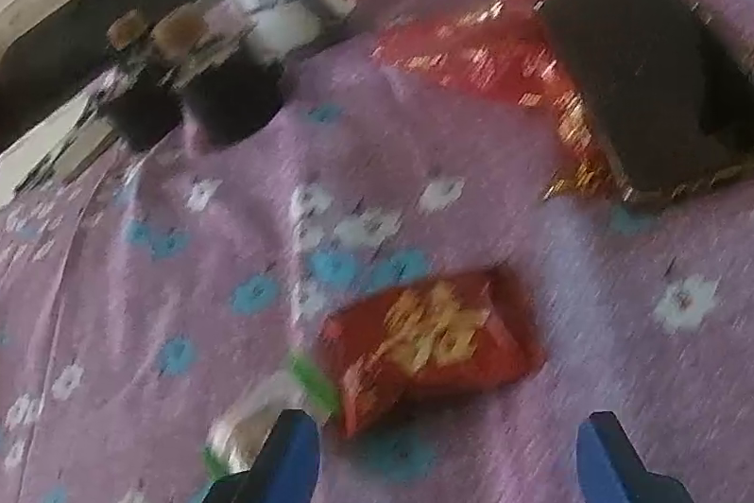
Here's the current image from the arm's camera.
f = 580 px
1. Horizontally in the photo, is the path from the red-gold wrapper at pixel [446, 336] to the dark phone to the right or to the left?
Right
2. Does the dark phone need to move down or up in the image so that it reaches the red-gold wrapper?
Down
